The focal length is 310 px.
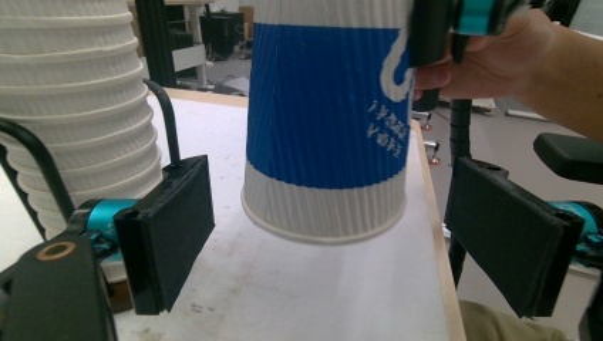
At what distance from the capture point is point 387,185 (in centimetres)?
11.1

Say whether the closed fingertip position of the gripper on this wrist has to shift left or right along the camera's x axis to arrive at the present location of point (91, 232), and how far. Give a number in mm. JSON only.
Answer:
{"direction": "left", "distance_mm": 62}

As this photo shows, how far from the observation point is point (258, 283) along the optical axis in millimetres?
223

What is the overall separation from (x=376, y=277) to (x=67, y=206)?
20.3cm

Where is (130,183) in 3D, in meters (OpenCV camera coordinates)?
(-0.102, 0.009, 0.183)

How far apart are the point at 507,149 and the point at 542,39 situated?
2.182m

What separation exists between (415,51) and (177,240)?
0.092 meters

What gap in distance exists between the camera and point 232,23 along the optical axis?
3.835 metres

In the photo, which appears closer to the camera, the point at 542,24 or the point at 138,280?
the point at 138,280

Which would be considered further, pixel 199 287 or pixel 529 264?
pixel 199 287

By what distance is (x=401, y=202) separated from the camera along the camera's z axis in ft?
0.405

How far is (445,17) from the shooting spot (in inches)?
3.88

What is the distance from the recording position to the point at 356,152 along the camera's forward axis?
0.101 m

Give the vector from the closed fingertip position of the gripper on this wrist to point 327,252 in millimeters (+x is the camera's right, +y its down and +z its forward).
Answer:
(12, 62, 142)

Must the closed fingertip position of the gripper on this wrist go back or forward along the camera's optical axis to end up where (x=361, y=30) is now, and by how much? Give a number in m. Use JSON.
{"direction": "back", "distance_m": 0.025}

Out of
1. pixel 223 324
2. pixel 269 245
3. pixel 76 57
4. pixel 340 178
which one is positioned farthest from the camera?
pixel 269 245

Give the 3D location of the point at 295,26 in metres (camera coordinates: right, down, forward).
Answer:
(-0.002, -0.041, 0.089)

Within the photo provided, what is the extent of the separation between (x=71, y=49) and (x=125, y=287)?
14.5cm

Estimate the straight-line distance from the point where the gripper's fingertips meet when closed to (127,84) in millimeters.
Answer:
129

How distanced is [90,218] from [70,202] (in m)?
0.106

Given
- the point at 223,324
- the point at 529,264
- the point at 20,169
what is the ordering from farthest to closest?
1. the point at 223,324
2. the point at 20,169
3. the point at 529,264

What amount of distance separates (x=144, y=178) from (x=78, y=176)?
35mm

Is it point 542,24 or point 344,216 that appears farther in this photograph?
point 542,24

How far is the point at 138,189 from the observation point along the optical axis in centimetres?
19.0

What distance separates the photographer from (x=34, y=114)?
0.145 meters

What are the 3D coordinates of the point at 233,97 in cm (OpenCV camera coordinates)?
(-13.3, -14.3, 61.3)

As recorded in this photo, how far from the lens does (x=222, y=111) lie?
53.7 centimetres
